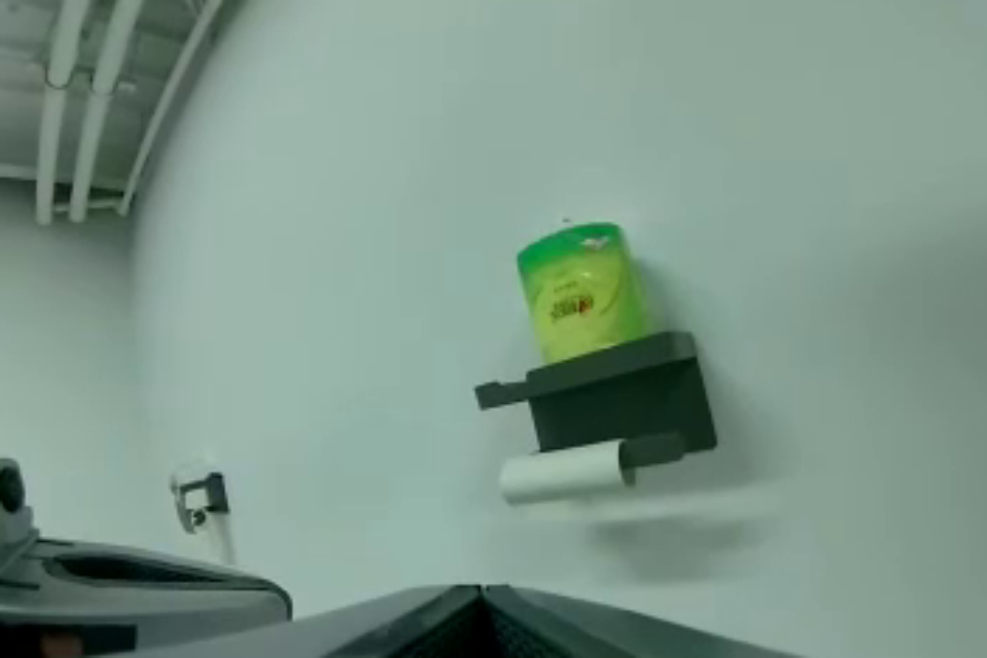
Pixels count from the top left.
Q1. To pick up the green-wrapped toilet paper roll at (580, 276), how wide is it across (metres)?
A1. approximately 0.080 m

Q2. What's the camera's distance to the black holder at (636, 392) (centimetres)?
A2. approximately 36.0 cm

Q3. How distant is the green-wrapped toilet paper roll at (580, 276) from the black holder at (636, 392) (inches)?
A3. approximately 4.9 in

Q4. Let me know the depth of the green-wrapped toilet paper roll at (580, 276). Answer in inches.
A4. approximately 11.7 in

